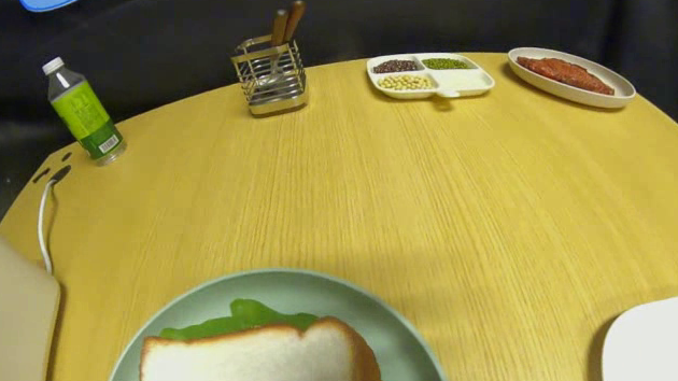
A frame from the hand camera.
What's the spatial distance between the wooden table at pixel (394, 196) and the oval plate at pixel (573, 76)? Measure in millimeters.

378 millimeters

what depth is the oval plate at pixel (573, 76) at
Measure in millimeters.

408 millimeters

How much further from the camera does the green-labelled bottle at pixel (85, 110) appear to be than the pale green plate at pixel (417, 348)? Measure in millimeters.

256 millimeters

Give me the depth of point (399, 115). Measure in millimeters.

396 millimeters

What depth does the camera see the wooden table at pixel (394, 196) at? Measure in millimeters.

292 millimeters

depth from camera for point (41, 271)
Measure in millimeters.

233 millimeters

What depth would a depth sensor at the camera report for point (553, 183)? Measure in millimeters.

273 millimeters

